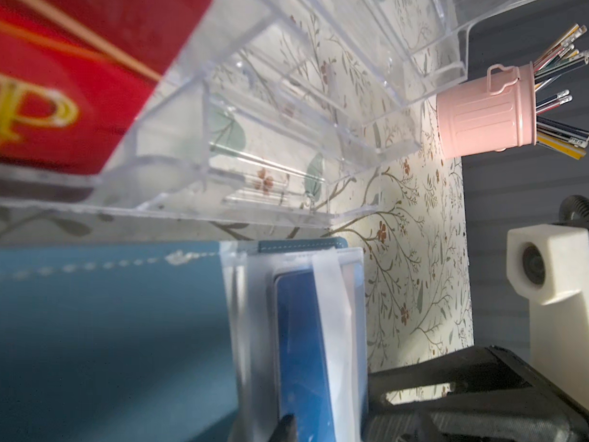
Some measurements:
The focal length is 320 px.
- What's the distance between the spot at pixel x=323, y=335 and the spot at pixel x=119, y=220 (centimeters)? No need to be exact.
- ~7 centimeters.
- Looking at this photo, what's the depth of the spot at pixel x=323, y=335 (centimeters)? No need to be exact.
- ~11 centimeters.
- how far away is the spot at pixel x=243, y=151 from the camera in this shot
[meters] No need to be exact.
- ~0.13 meters.
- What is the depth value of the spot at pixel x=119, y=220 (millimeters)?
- ~93 millimeters.
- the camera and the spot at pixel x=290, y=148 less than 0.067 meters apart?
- No.
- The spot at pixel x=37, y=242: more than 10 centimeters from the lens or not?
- No.
